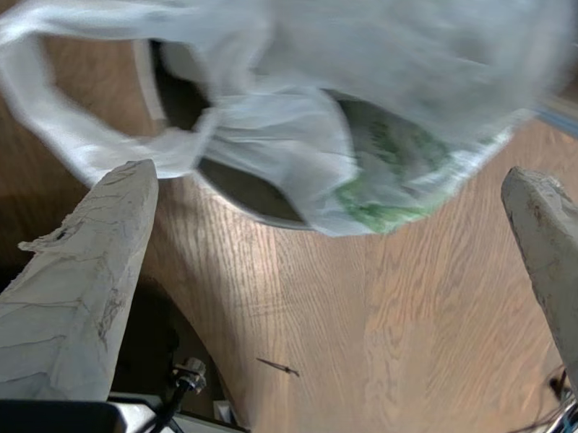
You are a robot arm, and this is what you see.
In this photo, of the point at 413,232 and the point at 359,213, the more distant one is the point at 413,232.
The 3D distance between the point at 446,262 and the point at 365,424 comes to 40.7 cm.
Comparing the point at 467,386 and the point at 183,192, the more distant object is the point at 467,386.
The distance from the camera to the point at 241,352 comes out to 78.3 cm.
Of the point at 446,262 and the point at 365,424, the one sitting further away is the point at 365,424.
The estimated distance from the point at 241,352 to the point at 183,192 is 33.0 cm.
